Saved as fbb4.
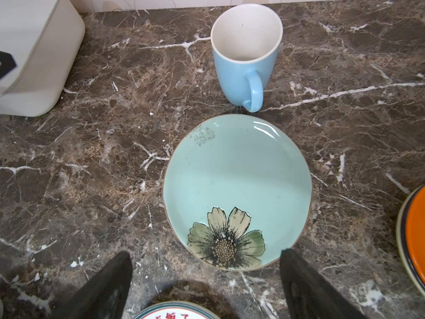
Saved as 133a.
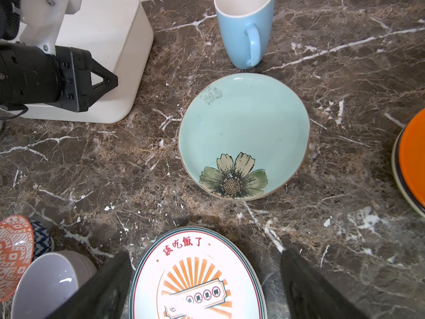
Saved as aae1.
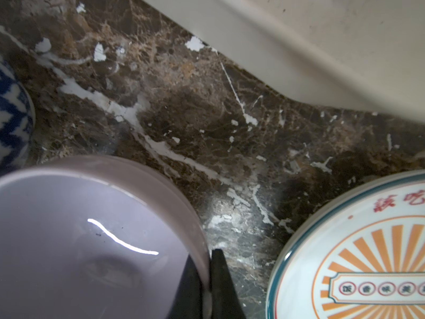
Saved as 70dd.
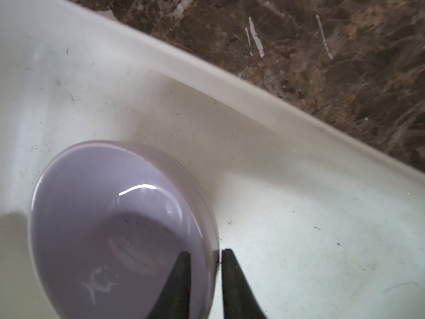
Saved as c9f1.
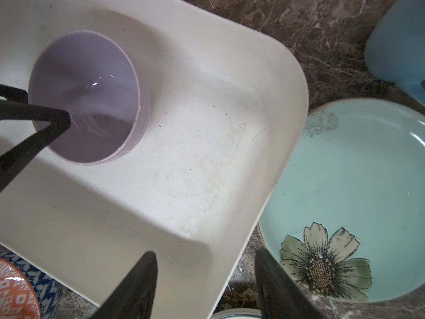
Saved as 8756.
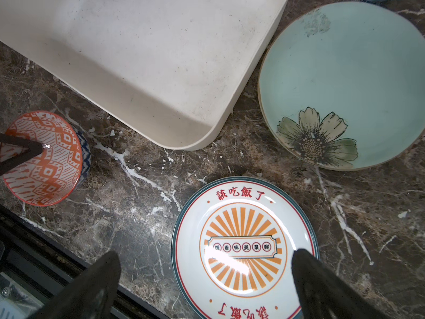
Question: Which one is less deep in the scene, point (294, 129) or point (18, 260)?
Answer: point (294, 129)

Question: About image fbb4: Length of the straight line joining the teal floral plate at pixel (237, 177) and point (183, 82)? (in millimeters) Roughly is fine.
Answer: 191 mm

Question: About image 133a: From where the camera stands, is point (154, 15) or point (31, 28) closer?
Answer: point (31, 28)

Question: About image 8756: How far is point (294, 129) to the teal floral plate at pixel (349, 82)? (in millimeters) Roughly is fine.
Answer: 88 mm

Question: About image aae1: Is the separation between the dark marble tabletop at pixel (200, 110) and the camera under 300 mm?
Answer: yes

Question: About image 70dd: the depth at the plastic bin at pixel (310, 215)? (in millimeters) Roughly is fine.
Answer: 128 mm

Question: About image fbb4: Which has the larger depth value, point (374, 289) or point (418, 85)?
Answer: point (418, 85)

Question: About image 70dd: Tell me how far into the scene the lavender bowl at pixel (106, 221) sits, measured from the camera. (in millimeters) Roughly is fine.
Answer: 129 mm

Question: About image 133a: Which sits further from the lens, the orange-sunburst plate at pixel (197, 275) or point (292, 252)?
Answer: the orange-sunburst plate at pixel (197, 275)

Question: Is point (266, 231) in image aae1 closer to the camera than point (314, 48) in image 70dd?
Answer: no

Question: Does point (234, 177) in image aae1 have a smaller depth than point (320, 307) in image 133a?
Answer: no

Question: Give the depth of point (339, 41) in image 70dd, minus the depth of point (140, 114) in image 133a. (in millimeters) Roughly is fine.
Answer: -243 mm

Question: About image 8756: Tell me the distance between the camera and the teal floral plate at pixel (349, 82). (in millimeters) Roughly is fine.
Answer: 235 mm

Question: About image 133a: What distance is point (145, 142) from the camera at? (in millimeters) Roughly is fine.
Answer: 336 mm

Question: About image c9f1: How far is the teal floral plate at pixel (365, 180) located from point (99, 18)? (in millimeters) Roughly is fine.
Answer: 357 mm

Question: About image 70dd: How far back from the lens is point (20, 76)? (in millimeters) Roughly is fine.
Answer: 172 mm

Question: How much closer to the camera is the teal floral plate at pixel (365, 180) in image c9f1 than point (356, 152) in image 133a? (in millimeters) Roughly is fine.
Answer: 56 mm

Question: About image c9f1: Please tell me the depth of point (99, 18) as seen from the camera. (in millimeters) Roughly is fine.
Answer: 216 mm

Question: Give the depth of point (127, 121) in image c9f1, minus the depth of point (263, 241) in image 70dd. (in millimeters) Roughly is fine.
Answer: 71 mm

